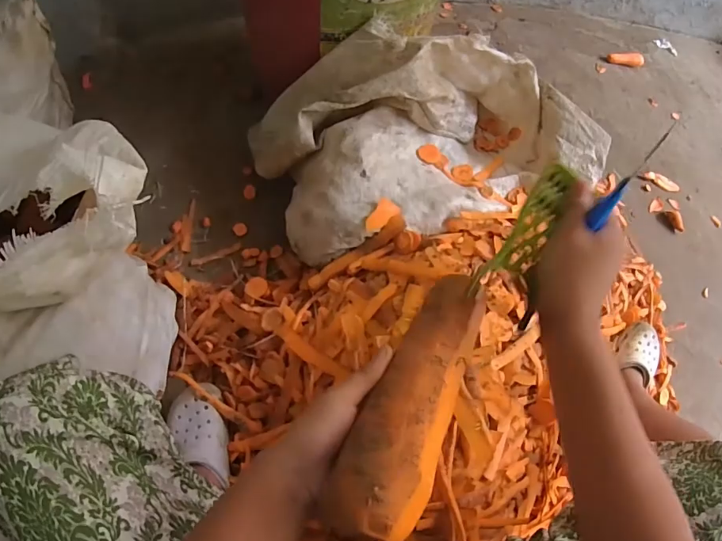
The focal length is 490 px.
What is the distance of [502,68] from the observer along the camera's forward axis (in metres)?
0.838

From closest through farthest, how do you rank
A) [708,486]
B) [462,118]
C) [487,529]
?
[708,486] < [487,529] < [462,118]

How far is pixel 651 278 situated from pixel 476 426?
59.7cm

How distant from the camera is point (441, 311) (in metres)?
0.338

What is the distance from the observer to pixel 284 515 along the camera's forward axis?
0.285 metres

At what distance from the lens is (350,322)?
65.9cm

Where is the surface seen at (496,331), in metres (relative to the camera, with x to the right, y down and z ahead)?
(0.170, 0.075, 0.595)

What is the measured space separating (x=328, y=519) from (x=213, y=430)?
45.9 centimetres

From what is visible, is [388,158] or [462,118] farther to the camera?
[462,118]

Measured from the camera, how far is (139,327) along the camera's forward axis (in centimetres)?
60.4

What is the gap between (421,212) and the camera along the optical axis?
752mm

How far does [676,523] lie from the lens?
0.764ft

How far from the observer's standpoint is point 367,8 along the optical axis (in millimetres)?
736

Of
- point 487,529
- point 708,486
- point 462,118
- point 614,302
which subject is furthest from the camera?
point 462,118

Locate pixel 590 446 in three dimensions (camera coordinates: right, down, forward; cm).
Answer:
(14.8, 11.2, 27.7)

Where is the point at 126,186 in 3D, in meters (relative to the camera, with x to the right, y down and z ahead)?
(-0.212, -0.081, 0.403)

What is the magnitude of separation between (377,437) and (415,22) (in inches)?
30.95

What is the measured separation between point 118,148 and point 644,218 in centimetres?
104.6

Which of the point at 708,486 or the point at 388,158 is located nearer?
the point at 708,486

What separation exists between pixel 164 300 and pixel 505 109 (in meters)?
0.711

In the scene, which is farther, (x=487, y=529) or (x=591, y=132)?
(x=591, y=132)

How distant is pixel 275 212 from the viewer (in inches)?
35.83

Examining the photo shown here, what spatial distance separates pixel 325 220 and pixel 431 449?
50.1 cm
